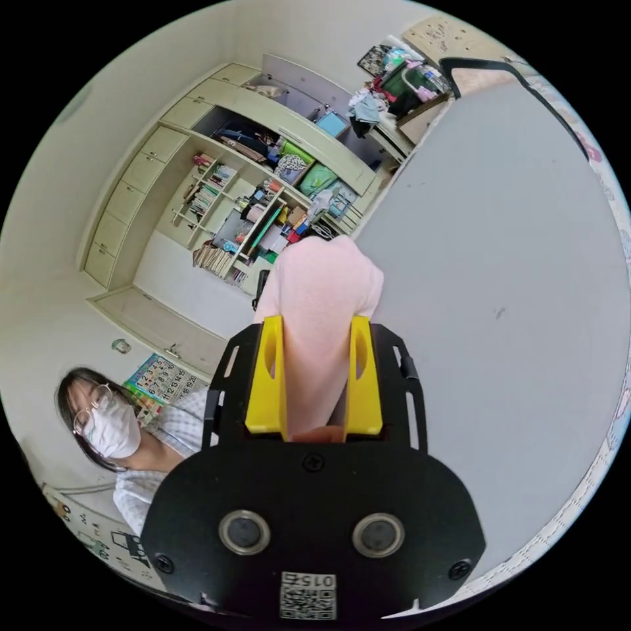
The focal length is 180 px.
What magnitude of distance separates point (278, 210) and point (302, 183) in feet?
1.61

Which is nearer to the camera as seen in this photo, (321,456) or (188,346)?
(321,456)

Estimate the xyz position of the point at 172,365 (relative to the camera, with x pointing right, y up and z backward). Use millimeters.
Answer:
(-1532, -508, -1593)

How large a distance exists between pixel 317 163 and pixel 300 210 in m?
0.65

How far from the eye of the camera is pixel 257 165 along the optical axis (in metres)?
1.59

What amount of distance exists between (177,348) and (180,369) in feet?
1.20

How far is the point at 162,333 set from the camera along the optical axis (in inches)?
72.47

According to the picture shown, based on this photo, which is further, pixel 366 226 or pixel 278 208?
pixel 278 208

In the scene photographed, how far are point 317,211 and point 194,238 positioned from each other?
1.97 metres

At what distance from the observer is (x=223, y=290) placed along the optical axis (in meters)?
2.55

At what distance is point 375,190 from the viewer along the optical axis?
2.00 metres

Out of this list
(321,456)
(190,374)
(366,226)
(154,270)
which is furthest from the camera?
(154,270)

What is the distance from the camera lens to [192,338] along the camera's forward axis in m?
2.23

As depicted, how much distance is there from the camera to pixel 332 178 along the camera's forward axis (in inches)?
72.41

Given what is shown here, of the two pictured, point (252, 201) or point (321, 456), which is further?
point (252, 201)

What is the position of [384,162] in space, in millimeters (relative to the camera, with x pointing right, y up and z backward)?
(959, 2141, -1900)

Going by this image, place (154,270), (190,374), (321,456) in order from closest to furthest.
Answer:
1. (321,456)
2. (190,374)
3. (154,270)

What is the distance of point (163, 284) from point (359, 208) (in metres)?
3.02

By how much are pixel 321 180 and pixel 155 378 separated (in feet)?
9.10

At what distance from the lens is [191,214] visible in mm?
2010

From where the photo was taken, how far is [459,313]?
0.10 meters

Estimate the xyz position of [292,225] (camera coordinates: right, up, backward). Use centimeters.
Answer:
(-26.4, 110.9, -203.5)

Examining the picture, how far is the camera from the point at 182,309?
2449mm
